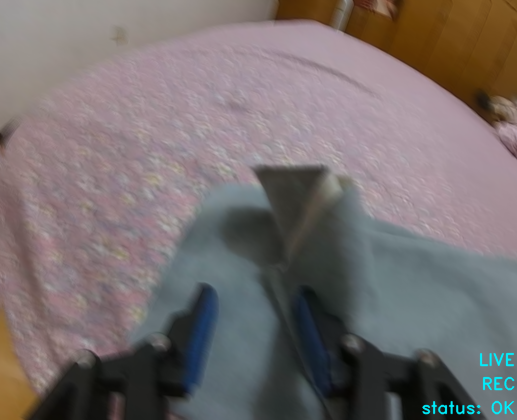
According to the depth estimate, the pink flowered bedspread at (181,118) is nine inches from the camera.
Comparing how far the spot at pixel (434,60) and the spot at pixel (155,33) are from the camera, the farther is the spot at pixel (434,60).
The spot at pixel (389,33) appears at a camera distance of eighty-seven inches.
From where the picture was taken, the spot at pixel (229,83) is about twelve inches away.
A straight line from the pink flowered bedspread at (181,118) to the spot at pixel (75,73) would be fifty-three inches long.
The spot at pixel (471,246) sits nine inches from the camera.
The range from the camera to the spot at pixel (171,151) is eight inches.
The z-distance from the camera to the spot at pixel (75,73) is thirty-nine inches.
